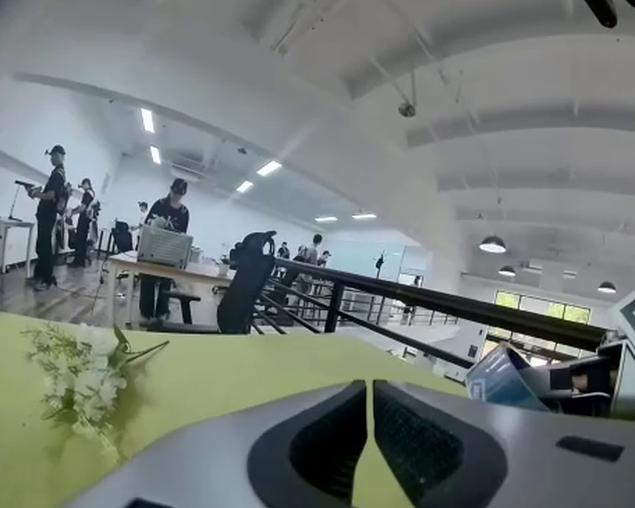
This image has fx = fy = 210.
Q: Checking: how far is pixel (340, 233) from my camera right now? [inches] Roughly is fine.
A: 227 inches
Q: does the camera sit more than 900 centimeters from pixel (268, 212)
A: no
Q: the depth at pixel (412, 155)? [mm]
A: 3788 millimeters
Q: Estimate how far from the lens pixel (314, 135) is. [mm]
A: 2637 millimeters
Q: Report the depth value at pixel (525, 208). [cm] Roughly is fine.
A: 328 centimeters
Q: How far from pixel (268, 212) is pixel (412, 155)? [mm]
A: 3903 millimeters
